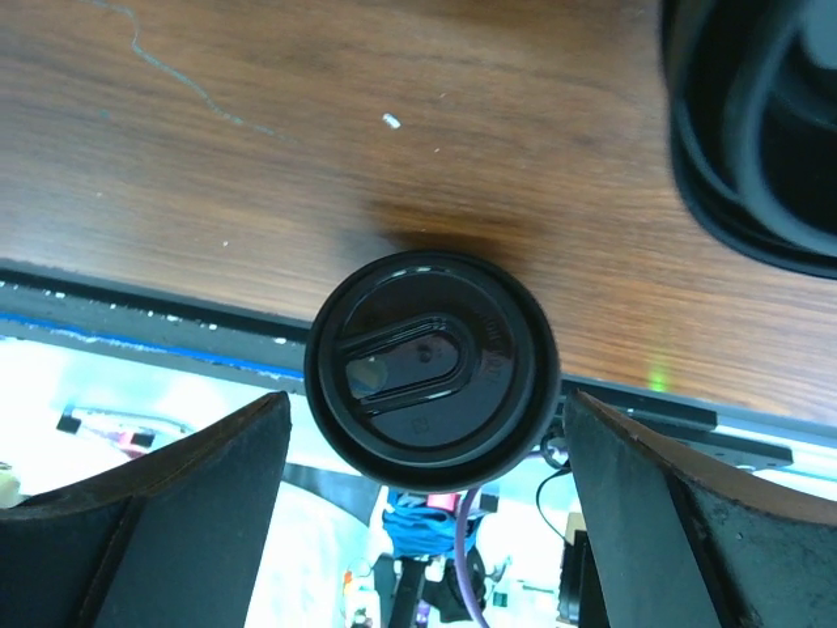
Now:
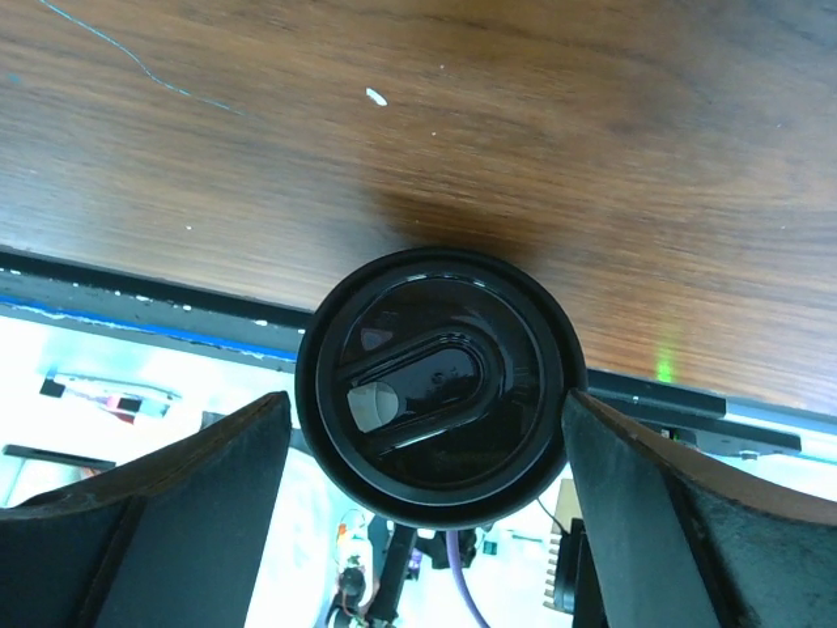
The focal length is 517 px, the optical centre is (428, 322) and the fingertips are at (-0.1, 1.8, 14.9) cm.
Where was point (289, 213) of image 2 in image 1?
[315, 227]
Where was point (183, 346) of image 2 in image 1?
[205, 368]
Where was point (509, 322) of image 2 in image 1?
[489, 311]
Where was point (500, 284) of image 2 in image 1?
[483, 279]
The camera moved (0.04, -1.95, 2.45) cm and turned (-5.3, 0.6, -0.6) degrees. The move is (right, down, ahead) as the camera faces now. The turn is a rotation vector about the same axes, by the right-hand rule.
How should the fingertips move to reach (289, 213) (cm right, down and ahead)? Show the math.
In image 1: (315, 227)
Lens distortion: small
Corrected for the turn = (315, 227) rotated by (5.3, -0.6, 0.6) degrees = (308, 175)
Disparity in y = 175 - 213 = -38 px
Pixels from centre = 175 - 322 = -147 px
Depth = (focal length × move down - pixels from centre × move ahead) / disparity = (517 × (-1.95) - (-147) × 2.45) / (-38) = (-1008.15 - (-360.15)) / (-38) = -648 / (-38) = 17.1 cm
Right of the camera = (x - centre x) × depth / focal length = (289 - 428) × 17.1 / 517 = -4.6 cm
Down from the camera = (y - centre y) × depth / focal length = (213 - 322) × 17.1 / 517 = -3.6 cm
From the fingertips = (right, down, depth) - fingertips = (-4.6, -3.6, 17.1) - (-0.1, 1.8, 14.9) = (-4.5, -5.4, 2.2) cm
Between the fingers? no
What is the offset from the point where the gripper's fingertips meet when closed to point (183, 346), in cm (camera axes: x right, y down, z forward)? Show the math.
In image 1: (205, 368)
Lens distortion: small
Corrected for the turn = (205, 368) rotated by (5.3, -0.6, 0.6) degrees = (199, 318)
Disparity in y = 318 - 346 = -28 px
Pixels from centre = 318 - 322 = -4 px
Depth = (focal length × move down - pixels from centre × move ahead) / disparity = (517 × (-1.95) - (-4) × 2.45) / (-28) = (-1008.15 - (-9.8)) / (-28) = -998.35 / (-28) = 35.7 cm
Right of the camera ≈ -17.1 cm
Down from the camera ≈ 1.7 cm
From the fingertips = (right, down, depth) - fingertips = (-17.1, 1.7, 35.7) - (-0.1, 1.8, 14.9) = (-17.0, -0.1, 20.8) cm
Between the fingers? no
